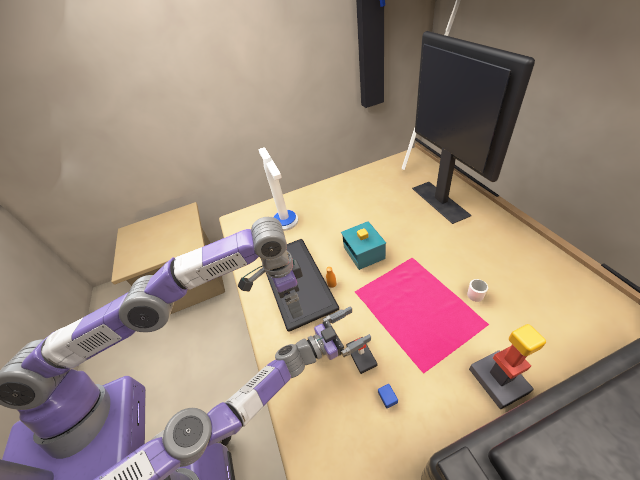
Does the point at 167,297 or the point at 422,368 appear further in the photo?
the point at 422,368

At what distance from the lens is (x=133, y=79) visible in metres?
1.687

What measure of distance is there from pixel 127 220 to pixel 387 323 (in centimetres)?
198.6

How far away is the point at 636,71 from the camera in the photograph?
4.036ft

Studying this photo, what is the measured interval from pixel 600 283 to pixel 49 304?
2744 millimetres

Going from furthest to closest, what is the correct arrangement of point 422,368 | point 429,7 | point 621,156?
point 429,7 > point 621,156 > point 422,368

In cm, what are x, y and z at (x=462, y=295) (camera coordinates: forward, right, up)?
(107.4, 49.5, -19.3)

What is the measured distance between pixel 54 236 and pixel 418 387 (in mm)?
2392

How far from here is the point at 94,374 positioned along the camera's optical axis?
1.881 metres

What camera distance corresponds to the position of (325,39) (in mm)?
1924

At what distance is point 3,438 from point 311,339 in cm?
153.4

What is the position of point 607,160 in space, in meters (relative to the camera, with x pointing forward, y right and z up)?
(1.439, 1.337, 0.370)

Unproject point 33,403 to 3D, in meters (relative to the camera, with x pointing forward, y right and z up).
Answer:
(0.671, -0.621, -0.355)

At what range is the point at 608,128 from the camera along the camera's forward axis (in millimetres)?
1389

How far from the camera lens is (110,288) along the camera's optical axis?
237.0cm

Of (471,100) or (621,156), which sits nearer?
(471,100)

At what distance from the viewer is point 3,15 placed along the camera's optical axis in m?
1.371

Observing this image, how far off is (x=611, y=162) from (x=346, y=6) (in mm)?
1635

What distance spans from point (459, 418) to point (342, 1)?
7.055 feet

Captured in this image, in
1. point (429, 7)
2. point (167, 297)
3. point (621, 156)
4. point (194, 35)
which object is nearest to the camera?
point (167, 297)

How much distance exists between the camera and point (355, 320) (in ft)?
3.495

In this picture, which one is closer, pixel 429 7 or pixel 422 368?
pixel 422 368

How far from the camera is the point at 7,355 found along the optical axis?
1.502 meters
